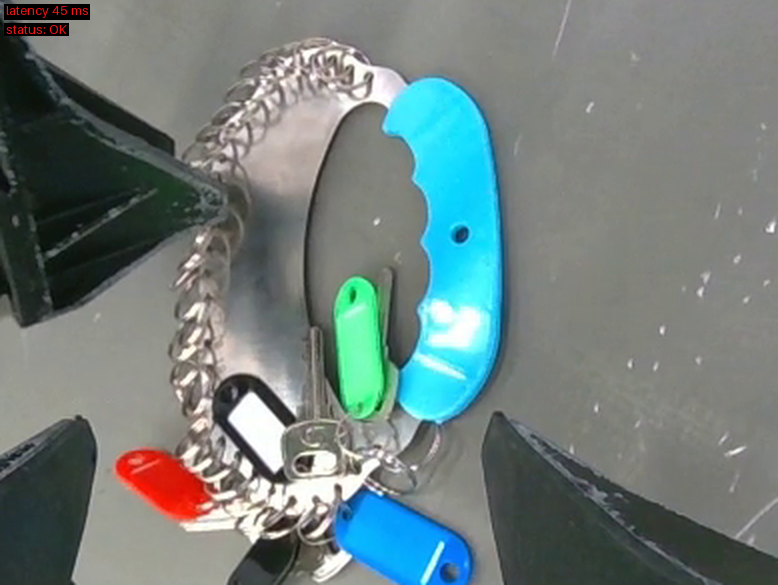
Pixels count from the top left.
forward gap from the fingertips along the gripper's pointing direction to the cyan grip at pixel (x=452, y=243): 10.3 cm.
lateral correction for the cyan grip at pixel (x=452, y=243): Right.
